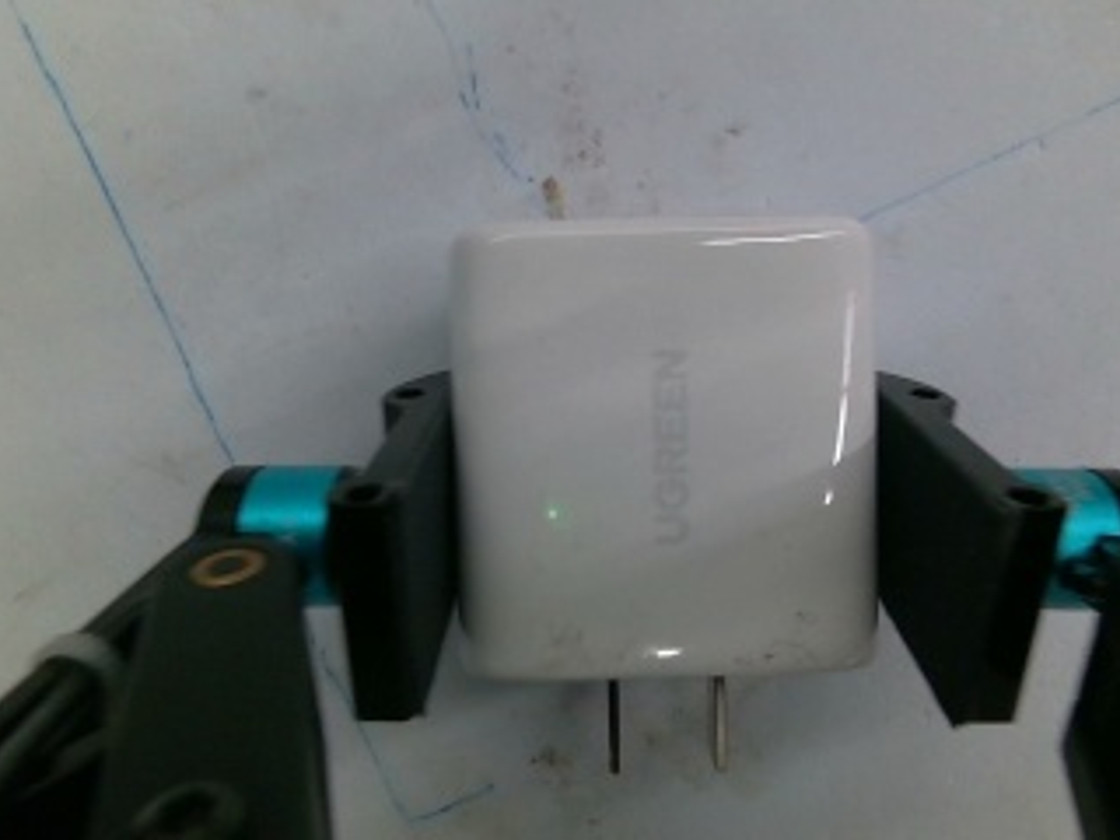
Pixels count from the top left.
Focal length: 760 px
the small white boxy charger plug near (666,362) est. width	1.7 inches
